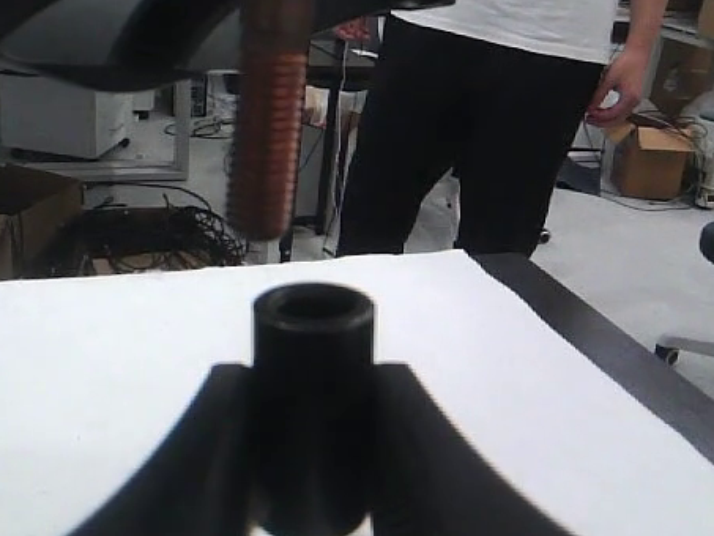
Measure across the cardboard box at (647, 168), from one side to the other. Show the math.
True size ≈ 32.0 cm
Edges: (643, 197), (653, 129)
Apparent size = √((653 − 643)² + (197 − 129)²) = 69 px
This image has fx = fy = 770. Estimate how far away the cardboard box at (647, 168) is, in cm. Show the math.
Depth = focal length × true size / apparent size = 770 × 32.0 / 69 = 357.1 cm
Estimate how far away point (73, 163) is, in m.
2.964
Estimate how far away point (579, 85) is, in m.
1.206
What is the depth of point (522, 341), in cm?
69.0
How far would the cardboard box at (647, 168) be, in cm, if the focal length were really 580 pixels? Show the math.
Depth = focal length × true size / apparent size = 580 × 32.0 / 69 = 269.0 cm
